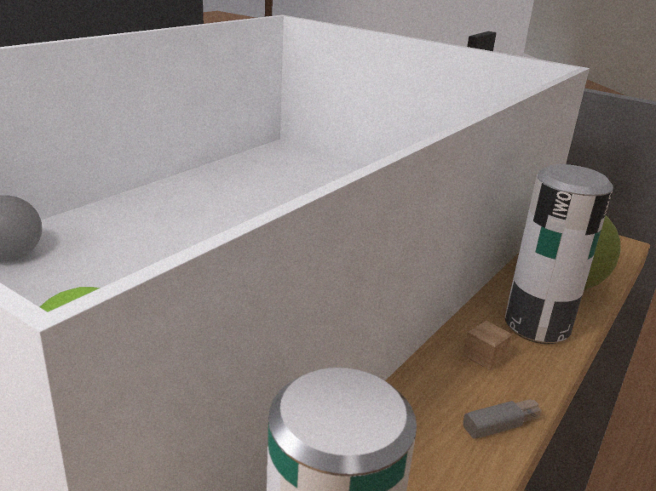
1. From the camera, how far is the point at (348, 131) in mm? No need to be exact. Tell me briefly.
About 829 millimeters.
2. Does the point at (290, 94) or the can seen at (556, 251) sit farther from the camera? Answer in a sentence.
That's the point at (290, 94).
3. How far are the can seen at (556, 251) and the plug seen at (500, 418) from each other in mm? No need to be exact. Answer in a sentence.
That's roughly 132 millimeters.
4. What is the depth value of the plug seen at (500, 418) in mm? No need to be exact. Tell me briefly.
About 403 millimeters.
5. Check whether the distance from the camera to the point at (330, 356) exceeds 200 millimeters. (yes/no)
Yes.
6. What's the distance from my viewpoint to the point at (94, 128) in mm? No need to be exact. Tell me briefly.
Estimated at 647 millimeters.
7. what is distance of the point at (175, 477) to the camera
Give it in mm. No need to be exact. Tell me briefly.
About 279 millimeters.
